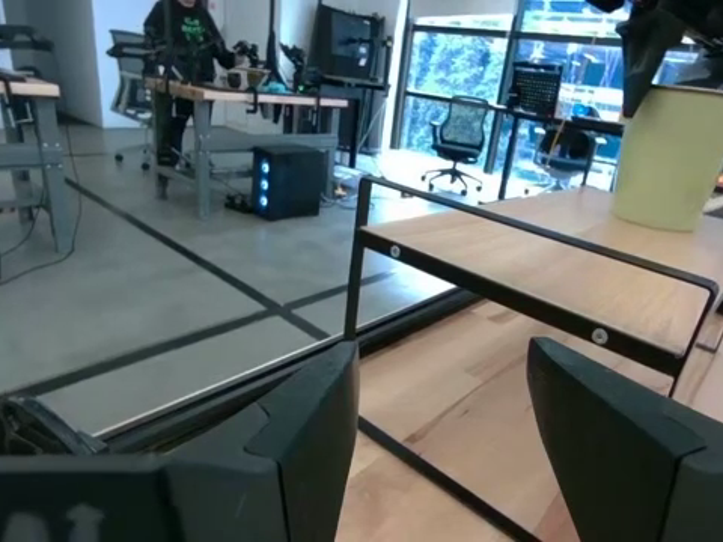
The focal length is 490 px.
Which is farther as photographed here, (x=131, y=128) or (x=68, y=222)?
(x=131, y=128)

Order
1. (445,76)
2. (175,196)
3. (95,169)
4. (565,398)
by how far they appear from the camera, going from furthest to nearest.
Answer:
(445,76)
(95,169)
(175,196)
(565,398)

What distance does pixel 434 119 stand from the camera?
17.261ft

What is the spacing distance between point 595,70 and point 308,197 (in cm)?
275.8

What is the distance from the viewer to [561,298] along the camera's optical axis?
0.24 meters

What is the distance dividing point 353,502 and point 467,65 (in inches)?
203.90

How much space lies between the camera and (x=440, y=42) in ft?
16.32

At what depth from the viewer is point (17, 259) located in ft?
8.79

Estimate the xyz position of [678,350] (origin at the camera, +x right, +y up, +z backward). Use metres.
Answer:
(0.143, -0.036, -0.209)

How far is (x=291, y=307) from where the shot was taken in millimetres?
2438

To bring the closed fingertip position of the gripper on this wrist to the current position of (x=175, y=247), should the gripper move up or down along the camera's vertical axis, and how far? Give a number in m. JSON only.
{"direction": "up", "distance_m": 0.163}

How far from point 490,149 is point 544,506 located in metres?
4.94

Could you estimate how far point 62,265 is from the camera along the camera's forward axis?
265.2cm

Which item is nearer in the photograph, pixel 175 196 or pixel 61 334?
pixel 61 334

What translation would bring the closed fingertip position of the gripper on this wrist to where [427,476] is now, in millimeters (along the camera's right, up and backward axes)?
(26, -118, -215)

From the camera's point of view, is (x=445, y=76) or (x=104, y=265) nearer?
(x=104, y=265)

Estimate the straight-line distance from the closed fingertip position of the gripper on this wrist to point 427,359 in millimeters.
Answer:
363

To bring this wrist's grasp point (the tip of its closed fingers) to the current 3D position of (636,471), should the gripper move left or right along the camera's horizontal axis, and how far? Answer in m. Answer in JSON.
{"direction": "right", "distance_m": 0.019}

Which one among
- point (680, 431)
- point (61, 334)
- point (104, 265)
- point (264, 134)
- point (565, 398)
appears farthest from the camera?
point (264, 134)

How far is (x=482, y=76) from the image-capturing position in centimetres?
478.5

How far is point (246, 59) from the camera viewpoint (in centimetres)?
358.2

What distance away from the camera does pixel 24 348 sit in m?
1.92

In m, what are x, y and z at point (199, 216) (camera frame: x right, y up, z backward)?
(-1.168, 0.399, -3.639)

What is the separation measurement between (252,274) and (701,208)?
252.5cm

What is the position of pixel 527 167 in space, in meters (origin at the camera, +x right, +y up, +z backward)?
(1.634, 1.011, -4.678)

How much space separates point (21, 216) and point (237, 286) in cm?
152.5

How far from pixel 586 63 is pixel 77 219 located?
4.22 metres
